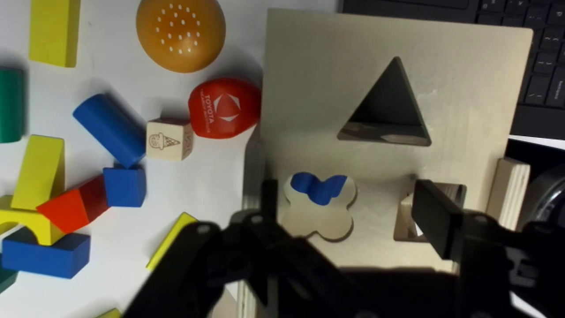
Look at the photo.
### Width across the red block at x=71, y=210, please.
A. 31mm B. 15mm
A. 31mm

